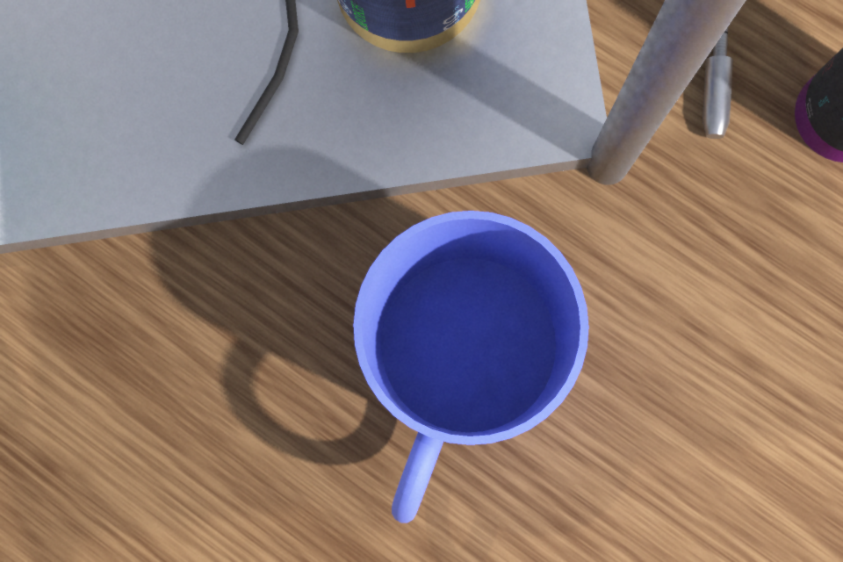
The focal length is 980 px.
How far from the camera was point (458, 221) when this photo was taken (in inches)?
14.41

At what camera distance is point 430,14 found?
0.41 metres

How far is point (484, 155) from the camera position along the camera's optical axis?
445 mm

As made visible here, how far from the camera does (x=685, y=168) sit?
0.46 m

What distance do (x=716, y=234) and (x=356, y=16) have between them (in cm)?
19.2

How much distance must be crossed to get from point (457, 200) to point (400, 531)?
15.5 cm

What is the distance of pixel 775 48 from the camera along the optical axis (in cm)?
46.4

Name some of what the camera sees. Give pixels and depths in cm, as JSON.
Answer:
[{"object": "mug", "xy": [468, 335], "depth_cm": 44.7}]

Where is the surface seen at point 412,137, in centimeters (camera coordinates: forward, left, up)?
(44.7, 0.4, 6.6)

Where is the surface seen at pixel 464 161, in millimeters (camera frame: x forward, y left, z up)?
(445, -19, 55)

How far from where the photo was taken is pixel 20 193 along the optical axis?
451mm

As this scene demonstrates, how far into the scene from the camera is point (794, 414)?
0.44 meters

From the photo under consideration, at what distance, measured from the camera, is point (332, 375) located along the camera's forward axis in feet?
1.48

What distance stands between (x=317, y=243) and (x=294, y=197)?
27 millimetres

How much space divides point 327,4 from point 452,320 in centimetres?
15.9
